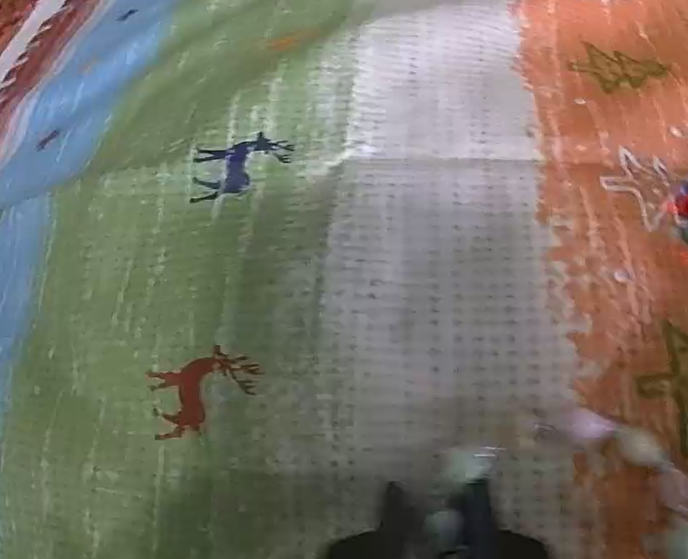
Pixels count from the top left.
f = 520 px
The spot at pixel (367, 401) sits 123mm from the camera.
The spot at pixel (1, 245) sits 199mm from the camera.
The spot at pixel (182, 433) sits 130mm from the camera.
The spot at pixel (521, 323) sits 126mm from the camera.
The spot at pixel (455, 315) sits 131mm from the camera.
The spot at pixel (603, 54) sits 178mm from the camera.
